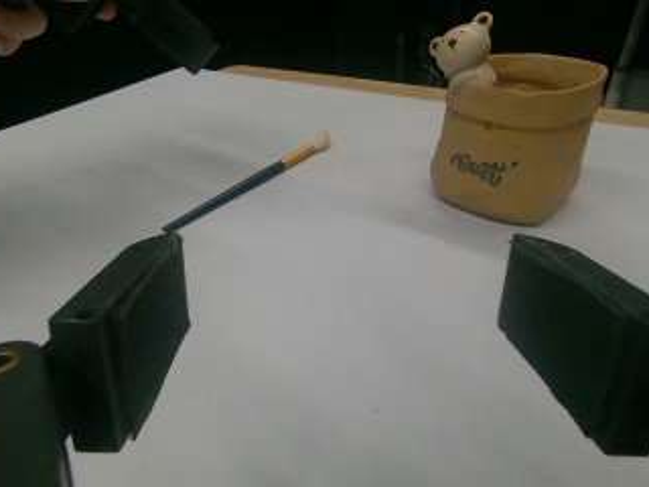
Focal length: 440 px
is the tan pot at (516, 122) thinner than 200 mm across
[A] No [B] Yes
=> B
